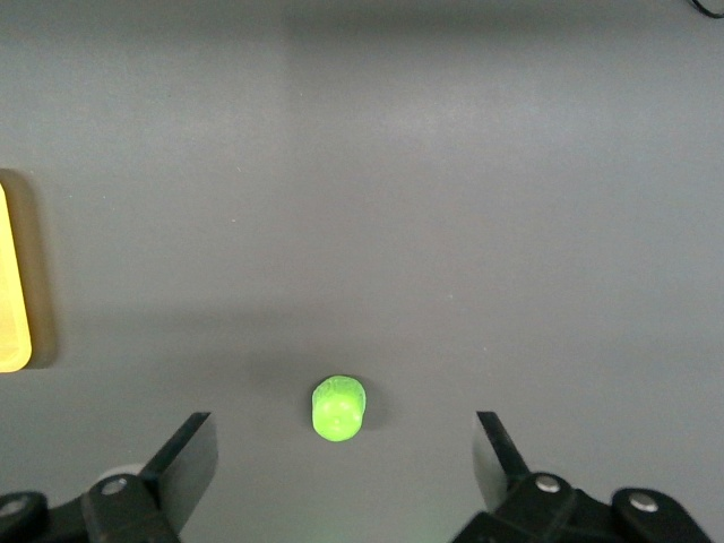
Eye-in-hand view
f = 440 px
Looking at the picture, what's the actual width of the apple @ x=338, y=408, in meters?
0.069 m.

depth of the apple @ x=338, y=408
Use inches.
21.1 in.

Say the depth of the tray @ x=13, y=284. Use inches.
21.3 in.

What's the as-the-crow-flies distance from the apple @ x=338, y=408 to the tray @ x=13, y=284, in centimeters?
43.5 cm.

